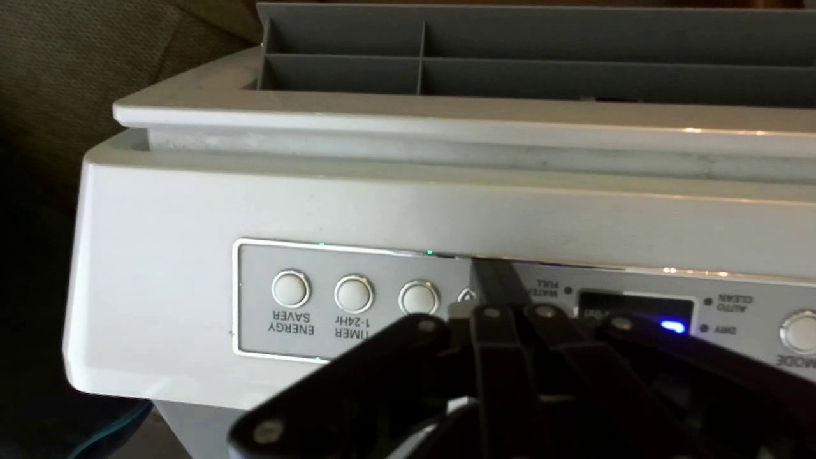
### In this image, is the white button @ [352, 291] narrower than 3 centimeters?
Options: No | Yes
Yes

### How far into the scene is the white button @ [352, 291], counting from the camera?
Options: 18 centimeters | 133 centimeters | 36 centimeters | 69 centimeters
18 centimeters

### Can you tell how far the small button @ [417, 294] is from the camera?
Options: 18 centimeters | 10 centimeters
18 centimeters

